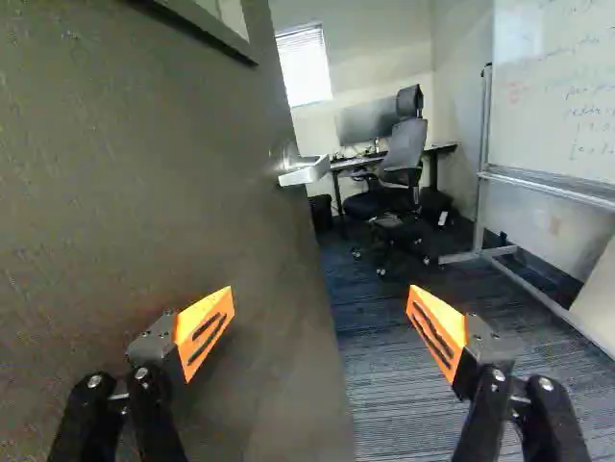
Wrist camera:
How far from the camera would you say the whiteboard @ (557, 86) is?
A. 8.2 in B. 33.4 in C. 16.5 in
B.

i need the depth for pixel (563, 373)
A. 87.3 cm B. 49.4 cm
A.

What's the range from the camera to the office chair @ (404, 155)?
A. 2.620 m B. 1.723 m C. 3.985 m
B.

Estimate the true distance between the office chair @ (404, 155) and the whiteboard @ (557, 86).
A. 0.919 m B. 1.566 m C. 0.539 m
A.

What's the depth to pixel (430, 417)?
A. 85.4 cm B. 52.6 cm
A.

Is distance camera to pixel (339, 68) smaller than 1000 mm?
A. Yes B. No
B.

